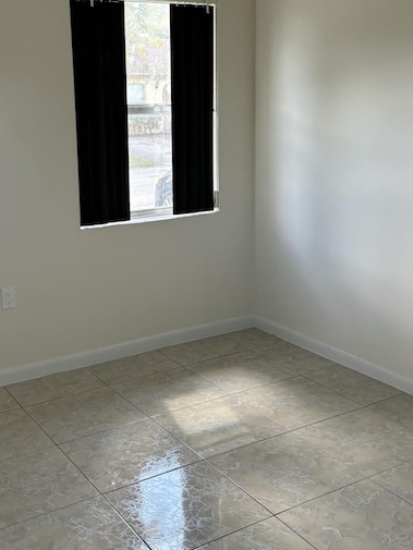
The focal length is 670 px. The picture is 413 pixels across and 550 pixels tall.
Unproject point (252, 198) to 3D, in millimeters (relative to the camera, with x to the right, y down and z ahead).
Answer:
(294, -493, 4305)

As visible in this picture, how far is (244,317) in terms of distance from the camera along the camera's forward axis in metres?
4.43

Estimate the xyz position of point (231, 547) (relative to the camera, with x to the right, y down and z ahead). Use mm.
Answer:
(81, 901, 2337)

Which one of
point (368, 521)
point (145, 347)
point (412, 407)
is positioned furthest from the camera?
point (145, 347)

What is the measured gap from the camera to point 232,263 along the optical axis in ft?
14.1

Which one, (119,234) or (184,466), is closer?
(184,466)

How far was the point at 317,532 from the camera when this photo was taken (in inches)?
95.2

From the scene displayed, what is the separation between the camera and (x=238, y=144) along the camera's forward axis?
13.6ft

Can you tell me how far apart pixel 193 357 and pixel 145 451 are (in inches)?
42.0

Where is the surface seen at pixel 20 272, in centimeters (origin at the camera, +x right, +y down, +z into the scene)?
(-98, -1, 352)

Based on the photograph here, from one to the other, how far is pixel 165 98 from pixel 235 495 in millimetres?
2242

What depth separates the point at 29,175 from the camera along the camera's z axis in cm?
344

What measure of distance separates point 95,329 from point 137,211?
0.72 metres

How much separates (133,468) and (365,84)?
2.16m

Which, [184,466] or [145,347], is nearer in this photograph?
[184,466]

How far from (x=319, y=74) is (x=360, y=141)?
47 centimetres

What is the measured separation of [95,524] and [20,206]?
1685 millimetres

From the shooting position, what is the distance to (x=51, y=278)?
11.9ft

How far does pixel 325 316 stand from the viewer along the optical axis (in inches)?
155

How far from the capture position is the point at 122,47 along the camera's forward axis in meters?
3.58

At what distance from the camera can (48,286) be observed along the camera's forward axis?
363 centimetres

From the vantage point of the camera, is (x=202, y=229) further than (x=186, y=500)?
Yes

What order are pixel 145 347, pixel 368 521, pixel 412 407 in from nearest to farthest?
pixel 368 521, pixel 412 407, pixel 145 347
